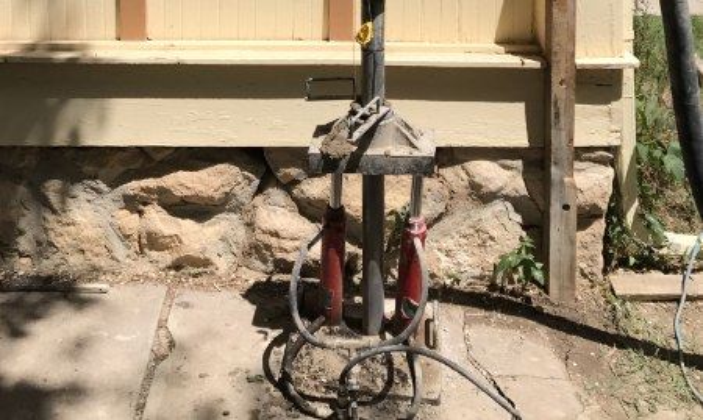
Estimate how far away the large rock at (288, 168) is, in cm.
473.4
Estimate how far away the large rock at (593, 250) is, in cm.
489.1
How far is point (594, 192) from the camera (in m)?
4.781
